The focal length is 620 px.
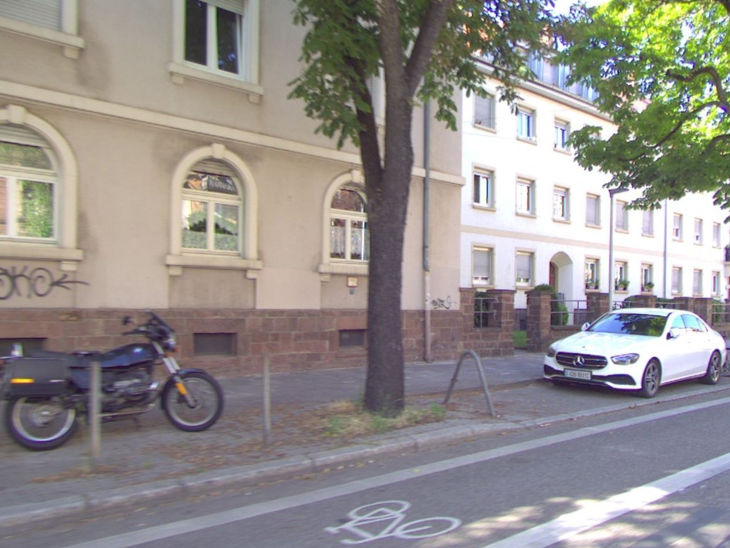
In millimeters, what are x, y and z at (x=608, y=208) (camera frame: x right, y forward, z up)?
(11799, 30074, 3038)

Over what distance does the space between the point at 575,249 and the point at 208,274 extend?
21.5 meters

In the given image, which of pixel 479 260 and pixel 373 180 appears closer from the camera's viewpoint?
pixel 373 180

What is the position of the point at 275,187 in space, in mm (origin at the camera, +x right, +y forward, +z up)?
(-1623, 11442, 1503)

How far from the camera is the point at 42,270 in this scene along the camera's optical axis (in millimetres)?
9012

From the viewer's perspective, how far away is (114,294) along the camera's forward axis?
962cm

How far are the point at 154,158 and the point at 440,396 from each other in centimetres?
578

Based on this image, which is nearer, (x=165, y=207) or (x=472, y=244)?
(x=165, y=207)

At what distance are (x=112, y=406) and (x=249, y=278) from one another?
512 centimetres

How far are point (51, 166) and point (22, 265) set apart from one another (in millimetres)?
1488

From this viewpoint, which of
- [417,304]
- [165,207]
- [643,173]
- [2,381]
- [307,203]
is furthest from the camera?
[643,173]

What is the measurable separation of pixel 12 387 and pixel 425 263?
9.46 m

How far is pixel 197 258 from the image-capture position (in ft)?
34.0

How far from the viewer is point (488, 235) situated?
24409mm

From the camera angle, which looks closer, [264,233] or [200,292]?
[200,292]

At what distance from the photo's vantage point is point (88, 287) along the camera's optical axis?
9376mm

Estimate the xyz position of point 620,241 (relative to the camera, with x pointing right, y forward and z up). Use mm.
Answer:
(12710, 30788, 1547)

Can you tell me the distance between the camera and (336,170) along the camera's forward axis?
12307mm

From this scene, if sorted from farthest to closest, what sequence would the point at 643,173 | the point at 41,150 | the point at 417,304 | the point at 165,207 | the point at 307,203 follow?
the point at 643,173, the point at 417,304, the point at 307,203, the point at 165,207, the point at 41,150

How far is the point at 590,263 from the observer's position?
2944 cm

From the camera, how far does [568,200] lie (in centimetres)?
2825

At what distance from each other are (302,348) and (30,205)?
4997 millimetres

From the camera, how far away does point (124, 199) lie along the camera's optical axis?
31.9 ft
